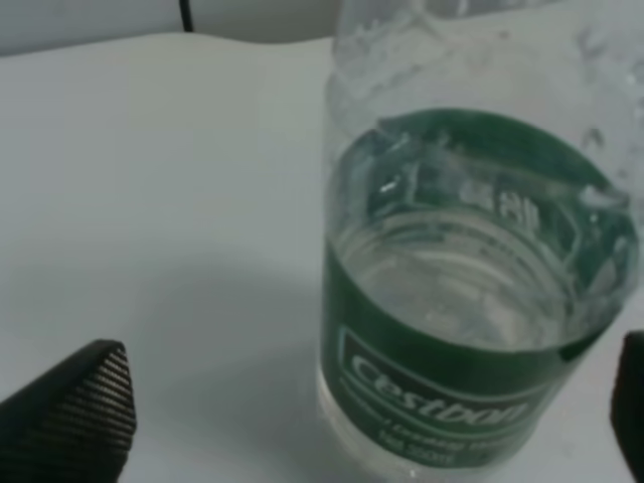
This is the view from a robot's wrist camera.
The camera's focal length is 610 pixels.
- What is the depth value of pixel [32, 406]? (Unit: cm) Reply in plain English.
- Its depth is about 10.2 cm.
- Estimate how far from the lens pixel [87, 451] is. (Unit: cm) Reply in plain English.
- Around 11.4 cm.
